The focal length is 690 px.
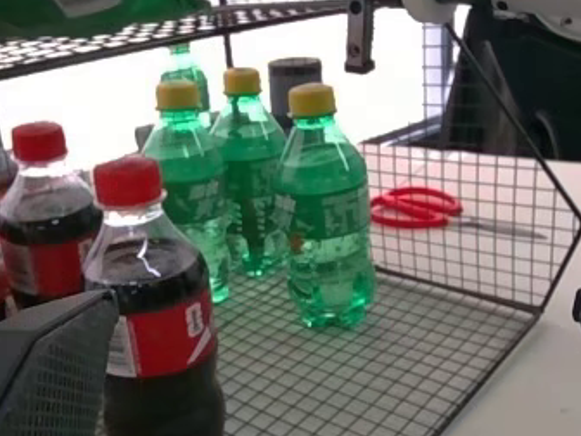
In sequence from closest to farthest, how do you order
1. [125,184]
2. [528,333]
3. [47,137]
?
[125,184], [47,137], [528,333]

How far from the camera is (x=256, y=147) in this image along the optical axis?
503 mm

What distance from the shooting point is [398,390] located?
0.386 m

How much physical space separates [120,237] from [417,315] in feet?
0.809

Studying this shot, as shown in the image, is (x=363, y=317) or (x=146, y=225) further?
(x=363, y=317)

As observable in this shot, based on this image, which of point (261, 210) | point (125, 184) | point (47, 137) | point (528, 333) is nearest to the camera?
point (125, 184)

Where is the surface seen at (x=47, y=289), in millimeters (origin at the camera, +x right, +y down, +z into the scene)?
(-134, 40, 372)

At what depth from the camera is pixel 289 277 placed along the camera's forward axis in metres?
0.455

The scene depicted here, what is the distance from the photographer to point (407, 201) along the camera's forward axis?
657mm

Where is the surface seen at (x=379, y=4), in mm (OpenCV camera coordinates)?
(42, -101, 325)

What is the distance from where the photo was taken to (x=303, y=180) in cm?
41.9

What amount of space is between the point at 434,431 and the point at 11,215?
0.828 ft

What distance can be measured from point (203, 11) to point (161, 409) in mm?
181

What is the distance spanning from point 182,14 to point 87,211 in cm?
13.8

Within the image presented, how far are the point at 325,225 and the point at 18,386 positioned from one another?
1.171 feet

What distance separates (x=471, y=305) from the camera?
1.575 ft

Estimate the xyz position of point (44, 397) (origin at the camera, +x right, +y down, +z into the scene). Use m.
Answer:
(-0.028, 0.020, 0.075)

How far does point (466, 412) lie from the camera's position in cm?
36.5

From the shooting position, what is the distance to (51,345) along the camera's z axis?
7.7 centimetres

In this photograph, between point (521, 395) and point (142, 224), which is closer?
point (142, 224)

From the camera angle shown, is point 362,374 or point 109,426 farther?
point 362,374

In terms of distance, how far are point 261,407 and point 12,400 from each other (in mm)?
325

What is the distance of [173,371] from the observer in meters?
0.302
